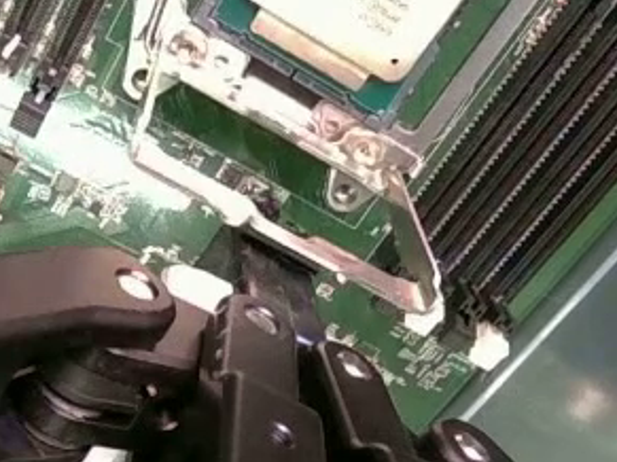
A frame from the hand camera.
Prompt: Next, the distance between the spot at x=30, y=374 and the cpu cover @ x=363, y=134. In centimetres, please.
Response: 11.4 cm.

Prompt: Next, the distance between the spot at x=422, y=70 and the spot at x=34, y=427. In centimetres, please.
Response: 12.6 cm.

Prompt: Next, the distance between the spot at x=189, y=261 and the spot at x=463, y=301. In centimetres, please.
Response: 6.9 cm.

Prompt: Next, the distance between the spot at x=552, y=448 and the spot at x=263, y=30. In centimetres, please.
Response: 11.8 cm.

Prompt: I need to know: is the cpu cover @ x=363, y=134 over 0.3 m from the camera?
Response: No.

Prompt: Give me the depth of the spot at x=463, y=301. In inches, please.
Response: 8.4 in.

